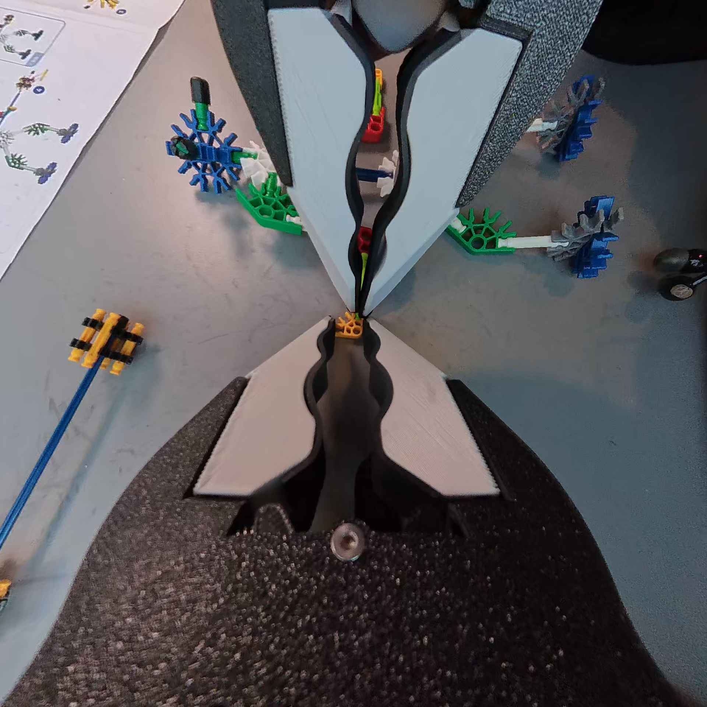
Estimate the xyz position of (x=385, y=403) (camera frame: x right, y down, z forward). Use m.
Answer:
(0.011, 0.017, 0.100)

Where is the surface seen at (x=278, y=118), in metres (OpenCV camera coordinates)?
(-0.022, -0.069, 0.087)

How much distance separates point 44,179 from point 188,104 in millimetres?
97

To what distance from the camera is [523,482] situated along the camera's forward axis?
0.066 metres

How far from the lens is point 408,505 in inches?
2.81

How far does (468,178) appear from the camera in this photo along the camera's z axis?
0.096 meters

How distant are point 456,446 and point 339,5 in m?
0.122

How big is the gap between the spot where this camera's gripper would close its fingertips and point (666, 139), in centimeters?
24.1

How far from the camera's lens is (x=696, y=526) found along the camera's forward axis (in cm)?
13.3

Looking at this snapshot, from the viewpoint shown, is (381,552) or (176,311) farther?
(176,311)

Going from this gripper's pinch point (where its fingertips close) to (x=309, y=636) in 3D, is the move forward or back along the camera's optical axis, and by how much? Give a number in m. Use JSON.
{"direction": "back", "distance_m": 0.111}

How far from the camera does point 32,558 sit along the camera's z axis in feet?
0.408

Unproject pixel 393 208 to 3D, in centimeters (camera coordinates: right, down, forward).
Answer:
(1.4, -5.1, 10.4)

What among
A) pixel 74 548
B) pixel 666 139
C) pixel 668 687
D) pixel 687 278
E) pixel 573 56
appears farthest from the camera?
pixel 666 139

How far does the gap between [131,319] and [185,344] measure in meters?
0.033

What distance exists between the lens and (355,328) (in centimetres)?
15.2

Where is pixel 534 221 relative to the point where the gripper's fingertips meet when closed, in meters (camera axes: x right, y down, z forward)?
(0.106, -0.063, 0.022)

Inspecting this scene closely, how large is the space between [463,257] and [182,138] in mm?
159

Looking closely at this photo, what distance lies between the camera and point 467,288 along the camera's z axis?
0.533 feet

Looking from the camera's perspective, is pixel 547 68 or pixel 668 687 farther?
pixel 547 68

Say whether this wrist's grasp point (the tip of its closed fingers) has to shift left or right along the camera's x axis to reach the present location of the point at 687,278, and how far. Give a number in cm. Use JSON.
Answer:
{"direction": "right", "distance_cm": 16.4}

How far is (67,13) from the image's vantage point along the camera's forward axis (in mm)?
210

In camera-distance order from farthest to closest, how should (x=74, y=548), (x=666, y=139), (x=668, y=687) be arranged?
(x=666, y=139) > (x=74, y=548) > (x=668, y=687)

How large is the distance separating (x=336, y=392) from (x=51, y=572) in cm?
13.9

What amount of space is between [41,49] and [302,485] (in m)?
0.337

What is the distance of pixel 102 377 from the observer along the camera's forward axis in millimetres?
145

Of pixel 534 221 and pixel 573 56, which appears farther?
pixel 534 221
